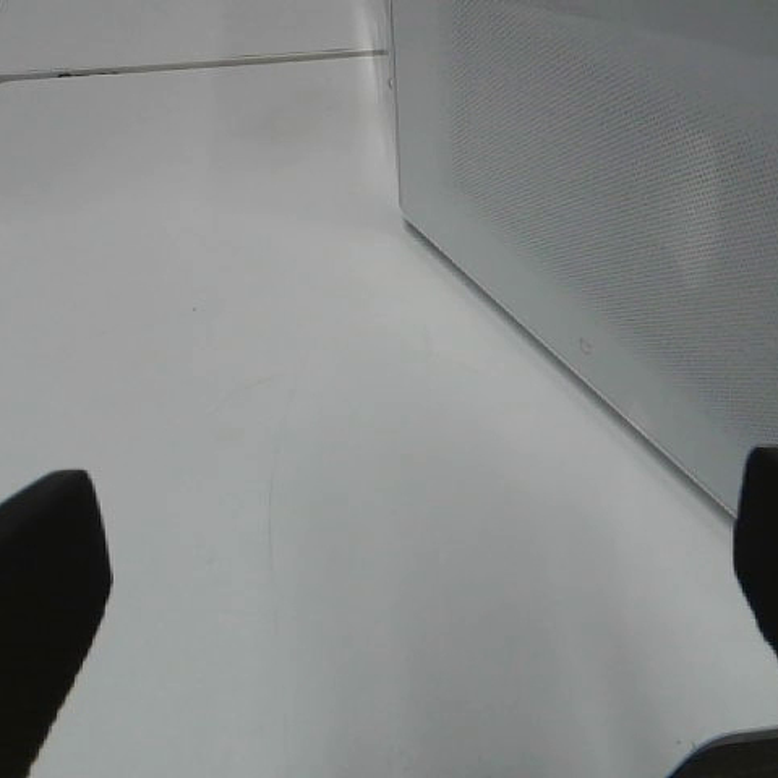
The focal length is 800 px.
Query: Lateral offset, tool tip to the white box-shaped microwave oven at [694, 190]?
Result: 11.0 cm to the right
Query: How much reach is still needed along the approach axis to get level with the white box-shaped microwave oven at [694, 190]?
Result: 21.6 cm
Query: In the gripper's frame of reference, is the white box-shaped microwave oven at [694, 190] up or down from the jaws' axis, and how much?
Result: 2.0 cm up
